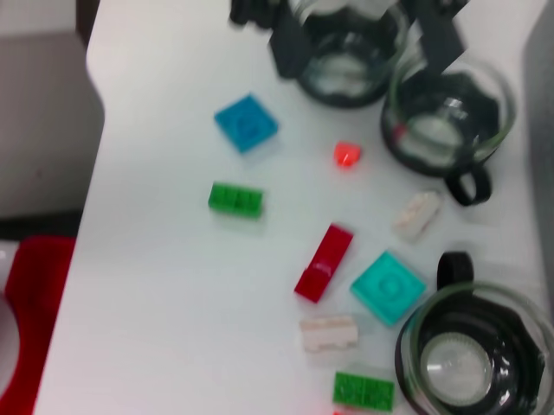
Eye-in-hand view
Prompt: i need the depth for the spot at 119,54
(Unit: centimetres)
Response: Roughly 37.9cm.

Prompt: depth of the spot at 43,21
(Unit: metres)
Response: 0.636m or so.

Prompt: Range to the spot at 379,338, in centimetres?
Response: Maybe 29.7cm.

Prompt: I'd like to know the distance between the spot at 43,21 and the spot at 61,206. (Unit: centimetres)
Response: Roughly 51.4cm in a straight line.

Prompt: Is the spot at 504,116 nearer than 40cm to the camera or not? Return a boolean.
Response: true

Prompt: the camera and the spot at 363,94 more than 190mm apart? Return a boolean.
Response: true

